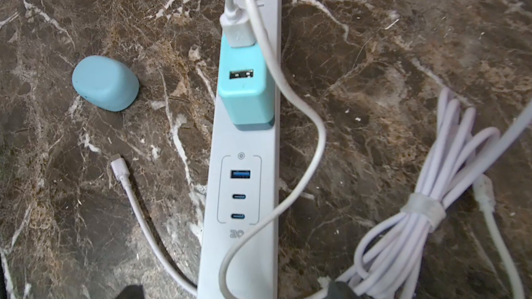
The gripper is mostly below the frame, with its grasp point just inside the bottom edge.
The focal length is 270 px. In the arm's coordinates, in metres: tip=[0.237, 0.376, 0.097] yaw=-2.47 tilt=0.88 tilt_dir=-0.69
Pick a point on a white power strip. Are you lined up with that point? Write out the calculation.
White power strip: pixel (242, 150)
Where the gripper would land if it went straight down: (260, 286)
Gap right in the picture ≈ -0.010 m
Gap up in the picture ≈ 0.073 m
Picture right, in the arm's axes = (cos(yaw), sin(yaw)) = (cos(-2.47), sin(-2.47)) = (-0.783, -0.622)
Picture up, in the arm's axes = (-sin(yaw), cos(yaw)) = (0.622, -0.783)
Move = gap right * picture right + gap up * picture up = -0.010 * (-0.783, -0.622) + 0.073 * (0.622, -0.783) = (0.053, -0.051) m
Target = tip + move = (0.237, 0.376) + (0.053, -0.051) = (0.290, 0.325) m
Length of the move = sqrt(0.053^2 + (-0.051)^2) = 0.074 m
Lined up (within 0.02 m)? 0.074 >= 0.02, so no
